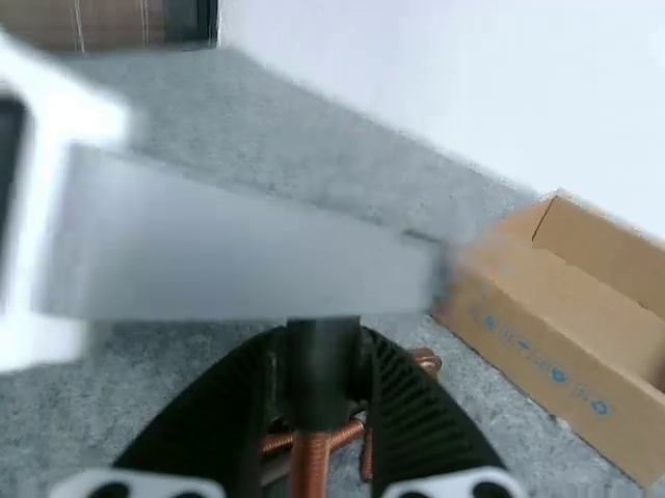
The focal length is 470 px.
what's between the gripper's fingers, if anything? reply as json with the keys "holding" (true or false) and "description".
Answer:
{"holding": true, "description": "an upright object with a dark grip and a ridged copper-coloured part below it"}
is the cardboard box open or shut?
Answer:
open
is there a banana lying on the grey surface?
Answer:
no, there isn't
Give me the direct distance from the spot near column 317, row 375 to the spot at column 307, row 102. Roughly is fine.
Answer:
52 cm
